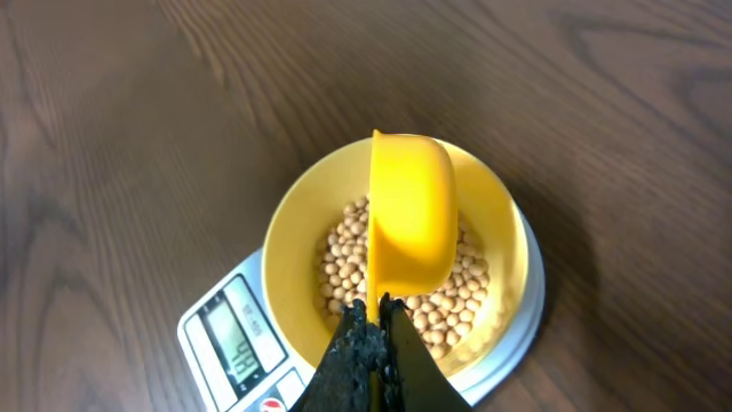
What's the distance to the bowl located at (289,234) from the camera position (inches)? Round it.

8 inches

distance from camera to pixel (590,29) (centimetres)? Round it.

29 centimetres

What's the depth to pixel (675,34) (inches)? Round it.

11 inches

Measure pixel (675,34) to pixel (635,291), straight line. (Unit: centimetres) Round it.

20 centimetres

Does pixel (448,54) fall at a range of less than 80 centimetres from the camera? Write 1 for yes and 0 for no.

1

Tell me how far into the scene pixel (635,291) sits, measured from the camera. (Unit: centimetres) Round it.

21 centimetres

